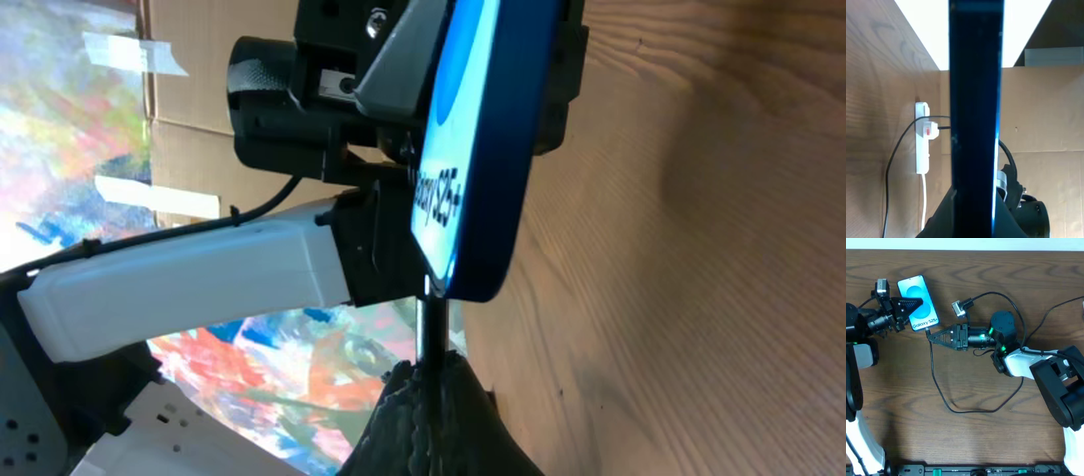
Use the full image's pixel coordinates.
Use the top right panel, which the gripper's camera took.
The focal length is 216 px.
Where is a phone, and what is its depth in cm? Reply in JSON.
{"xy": [976, 119], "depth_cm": 5.3}
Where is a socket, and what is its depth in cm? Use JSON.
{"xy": [922, 143], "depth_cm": 61.5}
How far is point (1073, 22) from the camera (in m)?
2.031
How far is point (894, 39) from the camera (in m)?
0.472
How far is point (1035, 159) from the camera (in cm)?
100.1
